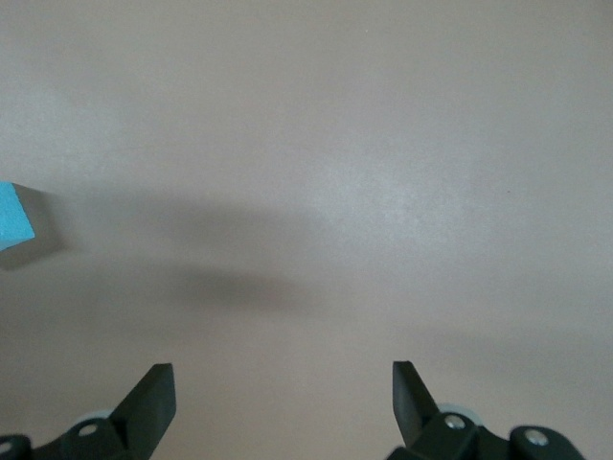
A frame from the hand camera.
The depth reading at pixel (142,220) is 0.367 meters.
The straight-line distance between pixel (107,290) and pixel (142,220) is 0.079 meters.
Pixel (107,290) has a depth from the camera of 0.370 meters.
